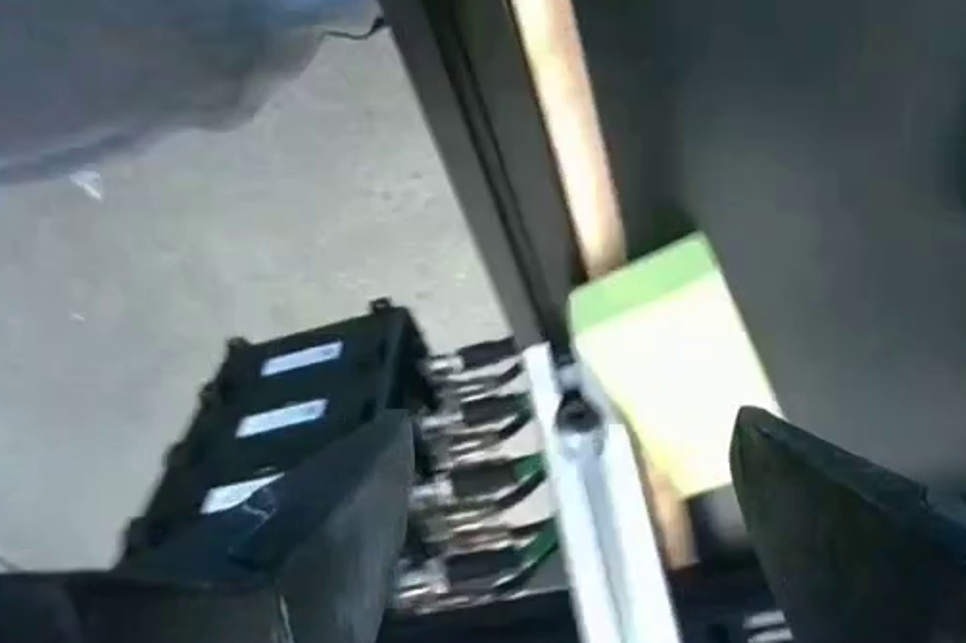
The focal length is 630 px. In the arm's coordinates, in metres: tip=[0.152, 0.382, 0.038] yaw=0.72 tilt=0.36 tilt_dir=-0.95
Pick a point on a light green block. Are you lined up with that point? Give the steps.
Light green block: pixel (669, 379)
Spot straight below the gripper: (588, 370)
Offset right in the picture ≈ 0.016 m
Offset up in the picture ≈ -0.002 m
Picture right, in the arm's axes = (cos(yaw), sin(yaw)) = (cos(0.72), sin(0.72)) = (0.752, 0.659)
Picture up, in the arm's axes = (-sin(yaw), cos(yaw)) = (-0.659, 0.752)
Move = offset right · picture right + offset up · picture up = 0.016 · (0.752, 0.659) + (-0.002) · (-0.659, 0.752) = (0.013, 0.009) m
Target = tip + move = (0.152, 0.382) + (0.013, 0.009) = (0.165, 0.391) m
Distance to move = √(0.013² + 0.009²) = 0.016 m
Lined up (within 0.02 m)? 0.016 < 0.02, so yes
